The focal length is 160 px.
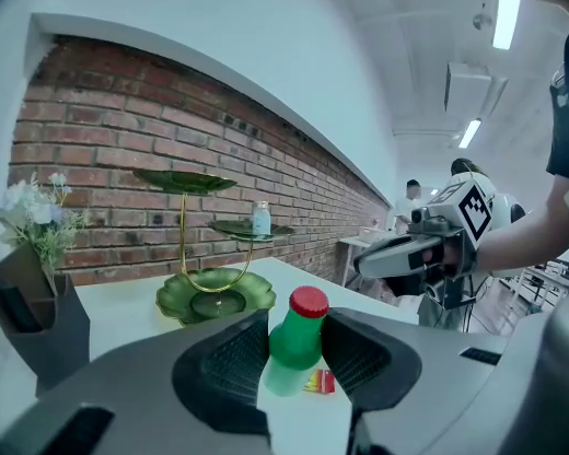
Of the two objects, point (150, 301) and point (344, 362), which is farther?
point (150, 301)

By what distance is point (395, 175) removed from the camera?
3.318m

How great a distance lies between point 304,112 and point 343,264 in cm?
166.0

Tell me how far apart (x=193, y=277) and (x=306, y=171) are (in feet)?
2.957

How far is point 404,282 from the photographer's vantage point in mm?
196

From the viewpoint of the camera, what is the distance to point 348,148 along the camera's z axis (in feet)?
3.715

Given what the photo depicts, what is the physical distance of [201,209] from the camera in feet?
1.949

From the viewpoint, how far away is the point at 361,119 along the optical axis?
50.51 inches

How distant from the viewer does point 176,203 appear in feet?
1.705

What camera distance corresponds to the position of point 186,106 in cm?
46.1

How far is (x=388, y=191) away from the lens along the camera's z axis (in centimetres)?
290.3

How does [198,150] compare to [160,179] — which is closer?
[160,179]

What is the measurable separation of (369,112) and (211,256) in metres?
1.977

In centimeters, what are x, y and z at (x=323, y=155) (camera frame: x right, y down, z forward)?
(28.6, -53.7, 115.4)

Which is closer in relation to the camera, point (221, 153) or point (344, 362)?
point (344, 362)

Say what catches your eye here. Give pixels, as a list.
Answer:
- small bottle (293,337)

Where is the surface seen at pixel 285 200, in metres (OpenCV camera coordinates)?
(0.003, -0.153, 0.930)

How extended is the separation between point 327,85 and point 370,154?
1057 mm
